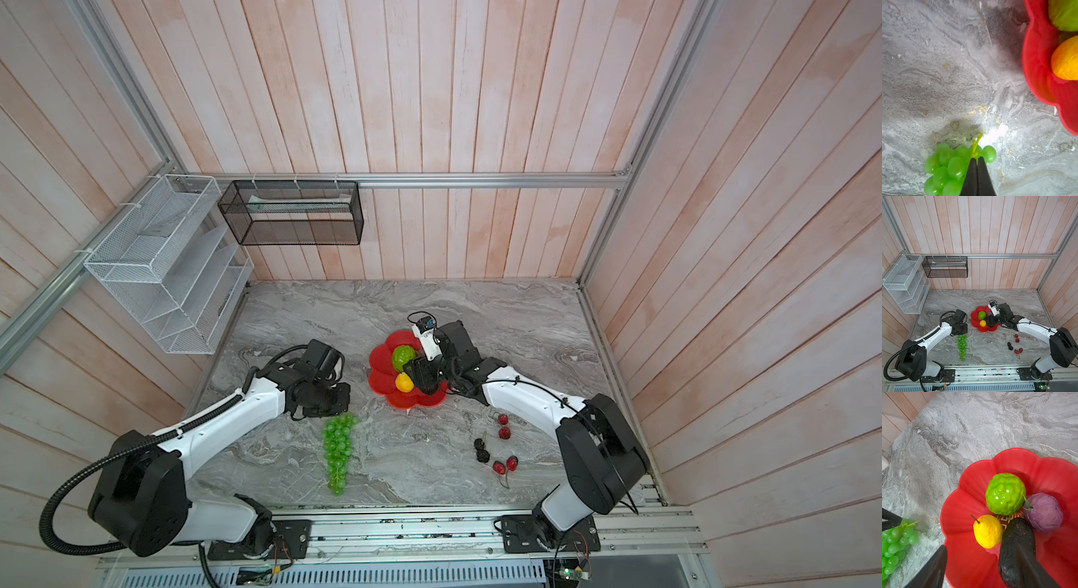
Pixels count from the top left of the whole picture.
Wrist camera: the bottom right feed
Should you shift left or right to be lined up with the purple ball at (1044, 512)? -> Easy: right.
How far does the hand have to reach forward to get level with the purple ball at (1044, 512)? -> Around 6.1 cm forward.
